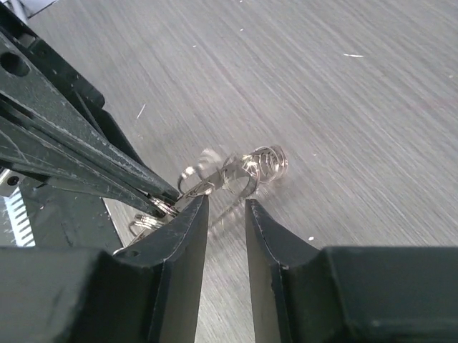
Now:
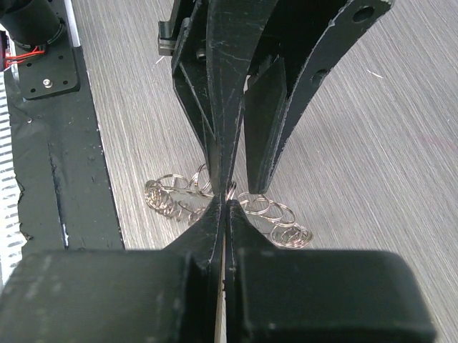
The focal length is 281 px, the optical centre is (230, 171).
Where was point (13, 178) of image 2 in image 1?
hidden
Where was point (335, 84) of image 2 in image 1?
[313, 80]
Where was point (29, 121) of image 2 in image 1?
[42, 207]
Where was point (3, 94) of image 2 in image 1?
[17, 189]
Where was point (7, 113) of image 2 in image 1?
[23, 206]
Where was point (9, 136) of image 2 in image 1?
[28, 225]
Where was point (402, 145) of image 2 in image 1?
[405, 120]
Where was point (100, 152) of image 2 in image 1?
[107, 218]
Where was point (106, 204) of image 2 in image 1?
hidden
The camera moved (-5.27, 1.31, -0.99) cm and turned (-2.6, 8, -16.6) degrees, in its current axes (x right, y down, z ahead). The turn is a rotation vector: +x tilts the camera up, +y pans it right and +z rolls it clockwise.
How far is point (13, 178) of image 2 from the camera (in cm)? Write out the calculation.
Same point in image 1: hidden, so can't triangulate
Depth by eye ≈ 32.2 cm
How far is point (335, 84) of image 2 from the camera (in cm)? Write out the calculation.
Same point in image 1: (313, 80)
Lens distortion: small
With the camera's turn undone = (313, 80) rotated by (2.6, -8, 16.6) degrees = (297, 91)
Parallax in x = 297 - 335 = -38 px
Pixels from centre = 297 - 230 = 67 px
Depth = (focal length * move right - pixels from centre * move ahead) / parallax = (281 * (-5.27) - 67 * (-0.99)) / (-38) = (-1480.87 - (-66.33)) / (-38) = -1414.54 / (-38) = 37.2 cm
